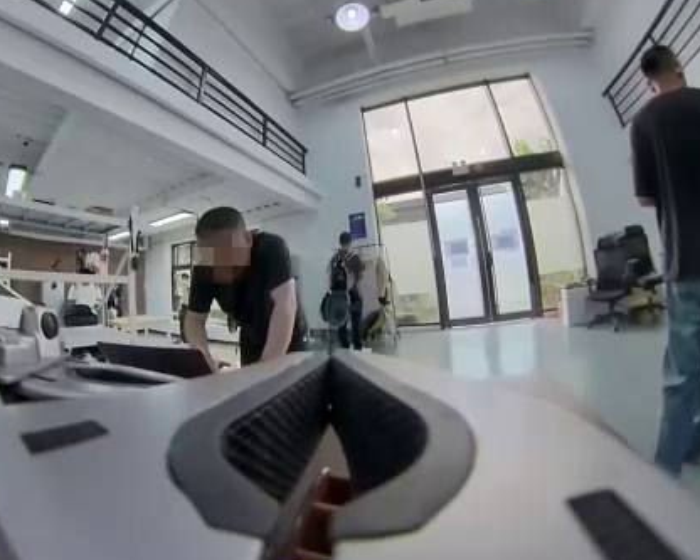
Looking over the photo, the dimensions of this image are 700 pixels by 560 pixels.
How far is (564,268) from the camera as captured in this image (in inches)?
120.32

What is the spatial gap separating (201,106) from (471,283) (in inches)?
153.71

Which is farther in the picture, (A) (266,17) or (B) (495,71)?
(B) (495,71)

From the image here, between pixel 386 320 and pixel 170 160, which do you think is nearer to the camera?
pixel 170 160

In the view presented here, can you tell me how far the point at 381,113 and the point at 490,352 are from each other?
3733 millimetres

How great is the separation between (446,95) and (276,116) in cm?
274.4

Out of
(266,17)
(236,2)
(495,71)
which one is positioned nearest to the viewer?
(236,2)

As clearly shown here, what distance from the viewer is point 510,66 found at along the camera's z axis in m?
2.735

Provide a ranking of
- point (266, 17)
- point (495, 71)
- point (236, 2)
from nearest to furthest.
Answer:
1. point (236, 2)
2. point (266, 17)
3. point (495, 71)

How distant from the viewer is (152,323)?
3.990 meters

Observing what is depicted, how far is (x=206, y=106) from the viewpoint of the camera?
6.035ft

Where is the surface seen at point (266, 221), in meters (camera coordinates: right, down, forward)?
(-1.411, -0.963, 4.066)

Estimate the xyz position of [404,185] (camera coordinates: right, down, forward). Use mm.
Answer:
(844, -1392, 3606)

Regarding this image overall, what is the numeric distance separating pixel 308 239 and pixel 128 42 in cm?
327.8

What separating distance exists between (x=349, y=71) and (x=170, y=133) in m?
3.177

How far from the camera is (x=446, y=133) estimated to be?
332.7cm

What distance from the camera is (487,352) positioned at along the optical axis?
2.469m

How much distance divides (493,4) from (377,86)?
2.421 meters

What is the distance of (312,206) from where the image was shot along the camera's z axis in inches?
141.85

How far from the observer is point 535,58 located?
100.58 inches

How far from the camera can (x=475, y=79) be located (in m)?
2.978

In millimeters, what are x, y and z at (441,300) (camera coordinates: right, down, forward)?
(1325, 319, 3672)

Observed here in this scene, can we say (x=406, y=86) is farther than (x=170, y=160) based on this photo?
Yes
